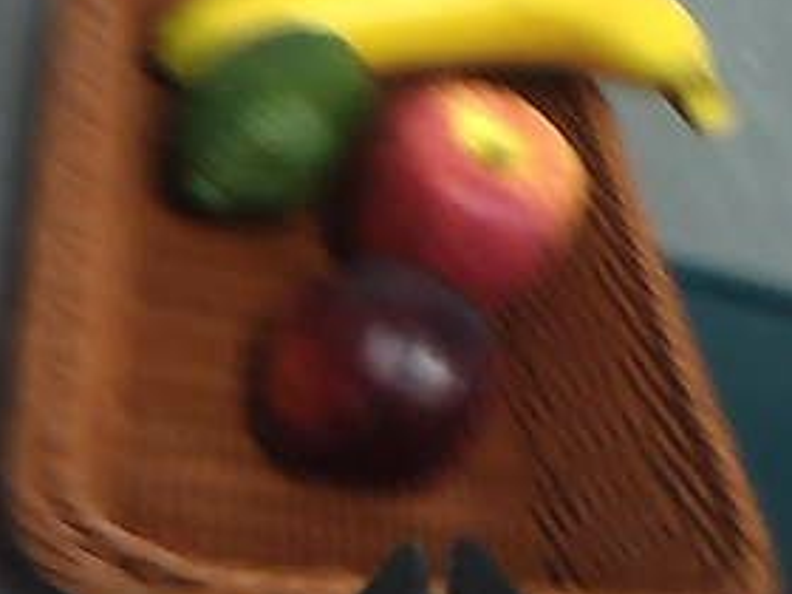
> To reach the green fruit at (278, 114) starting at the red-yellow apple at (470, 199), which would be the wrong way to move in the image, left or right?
right
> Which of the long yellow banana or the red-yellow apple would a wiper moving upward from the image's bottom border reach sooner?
the red-yellow apple
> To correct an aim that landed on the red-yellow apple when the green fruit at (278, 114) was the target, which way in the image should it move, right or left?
left
